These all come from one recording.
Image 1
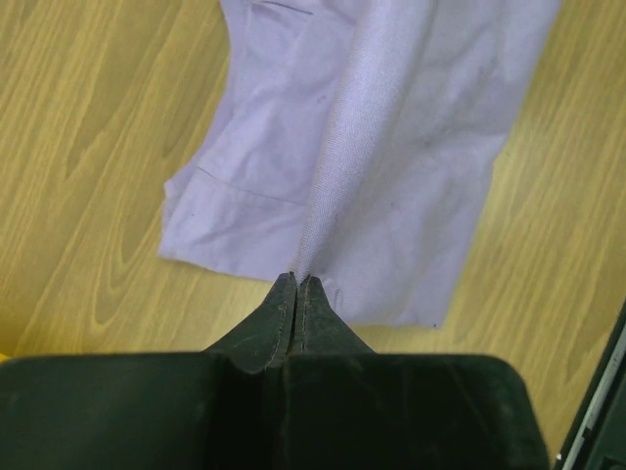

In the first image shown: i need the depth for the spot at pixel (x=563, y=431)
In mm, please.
305

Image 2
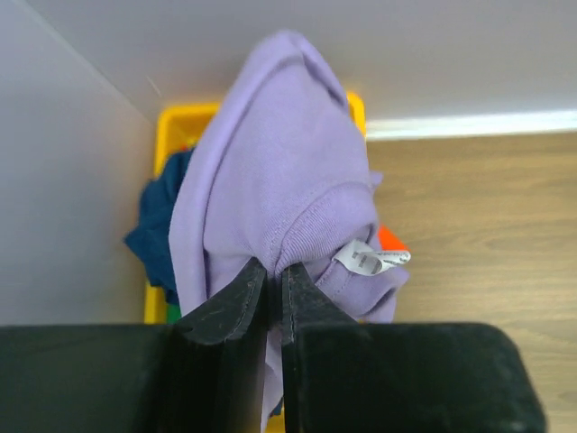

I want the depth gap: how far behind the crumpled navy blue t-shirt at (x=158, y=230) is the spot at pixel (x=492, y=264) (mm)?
123

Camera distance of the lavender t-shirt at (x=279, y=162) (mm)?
137

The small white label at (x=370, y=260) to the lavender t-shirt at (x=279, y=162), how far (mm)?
54

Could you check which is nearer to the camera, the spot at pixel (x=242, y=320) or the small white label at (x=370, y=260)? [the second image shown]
spot at pixel (x=242, y=320)

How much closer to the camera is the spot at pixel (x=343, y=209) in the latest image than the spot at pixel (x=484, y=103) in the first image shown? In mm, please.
160

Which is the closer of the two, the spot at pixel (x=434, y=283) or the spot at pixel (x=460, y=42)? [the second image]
spot at pixel (x=460, y=42)

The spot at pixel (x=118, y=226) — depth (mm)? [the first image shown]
324

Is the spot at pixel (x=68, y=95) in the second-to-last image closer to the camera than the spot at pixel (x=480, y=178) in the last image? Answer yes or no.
Yes

